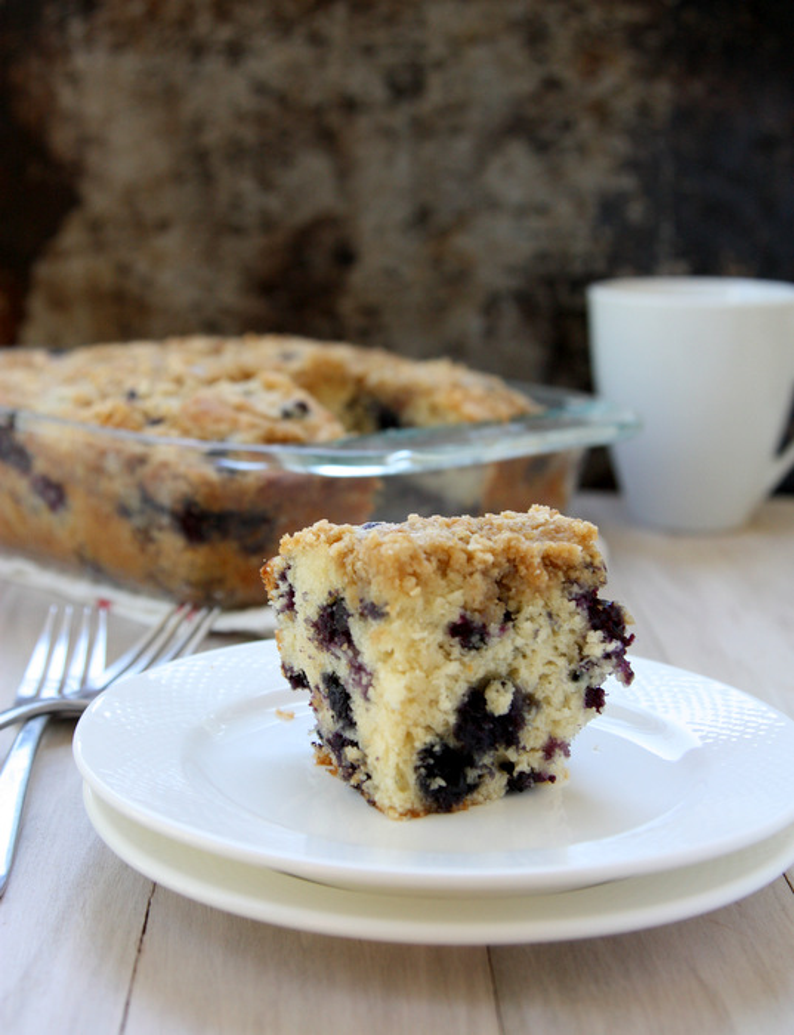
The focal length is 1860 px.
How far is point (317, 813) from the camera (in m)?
0.419
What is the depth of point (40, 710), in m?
0.487
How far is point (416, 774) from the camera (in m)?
0.422
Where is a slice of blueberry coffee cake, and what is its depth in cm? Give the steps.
Location: (448, 651)
Edge pixels: (280, 651), (626, 648)
Size in the image = sqrt((626 - 280)^2 + (651 - 648)^2) = 346 px
Real size: about 7.9 cm
Distance = focal length * real size / size in the image = 1860 * 7.9 / 346 = 42.5 cm
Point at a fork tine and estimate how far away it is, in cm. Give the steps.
Location: (173, 636)
Edge pixels: (104, 682), (218, 608)
Size in the image = sqrt((218 - 104)^2 + (682 - 608)^2) = 136 px
Real size: about 4.0 cm
Distance = focal length * real size / size in the image = 1860 * 4.0 / 136 = 54.7 cm
